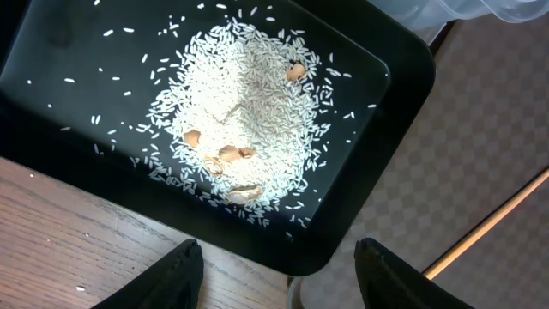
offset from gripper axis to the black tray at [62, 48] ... left by 14.5 cm, then up by 5.5 cm
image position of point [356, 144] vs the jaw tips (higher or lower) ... higher
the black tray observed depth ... 18.7 cm
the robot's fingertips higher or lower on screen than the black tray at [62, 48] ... lower
